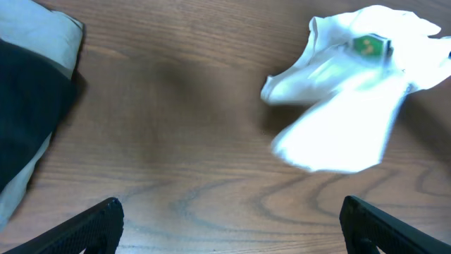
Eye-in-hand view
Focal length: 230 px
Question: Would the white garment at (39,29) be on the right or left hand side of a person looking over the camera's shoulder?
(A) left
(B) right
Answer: A

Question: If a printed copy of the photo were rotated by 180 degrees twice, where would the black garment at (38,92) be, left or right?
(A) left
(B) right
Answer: A

